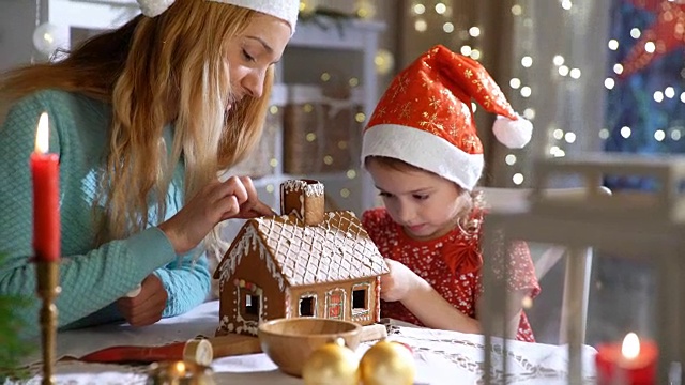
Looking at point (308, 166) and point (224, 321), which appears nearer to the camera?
point (224, 321)

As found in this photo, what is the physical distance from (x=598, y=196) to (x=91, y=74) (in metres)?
1.08

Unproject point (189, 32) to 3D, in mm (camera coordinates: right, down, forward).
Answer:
(-262, -275, 1595)

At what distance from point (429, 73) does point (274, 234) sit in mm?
696

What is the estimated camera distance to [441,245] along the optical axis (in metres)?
1.99

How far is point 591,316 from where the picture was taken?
838 mm

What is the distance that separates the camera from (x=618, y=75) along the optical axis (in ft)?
9.96

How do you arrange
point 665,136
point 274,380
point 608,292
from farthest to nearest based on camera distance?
point 665,136 > point 274,380 > point 608,292

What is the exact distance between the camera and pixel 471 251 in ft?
6.33

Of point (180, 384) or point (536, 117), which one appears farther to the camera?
point (536, 117)

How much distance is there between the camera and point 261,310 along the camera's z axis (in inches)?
52.0

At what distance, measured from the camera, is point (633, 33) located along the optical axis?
118 inches

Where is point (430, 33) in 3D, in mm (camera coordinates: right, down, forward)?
(326, -587, 3422)

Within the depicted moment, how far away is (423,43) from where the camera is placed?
11.3ft

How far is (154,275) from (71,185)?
7.9 inches

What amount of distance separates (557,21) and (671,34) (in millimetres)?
378

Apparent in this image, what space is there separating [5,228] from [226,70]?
457 millimetres

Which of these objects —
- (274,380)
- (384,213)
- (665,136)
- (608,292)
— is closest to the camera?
(608,292)

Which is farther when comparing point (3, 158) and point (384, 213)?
point (384, 213)

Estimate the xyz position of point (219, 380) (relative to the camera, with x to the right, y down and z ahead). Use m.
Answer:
(-0.15, 0.23, 1.13)

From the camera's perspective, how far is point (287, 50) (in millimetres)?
3406

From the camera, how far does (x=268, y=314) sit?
1.31 metres

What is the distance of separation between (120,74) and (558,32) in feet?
6.15
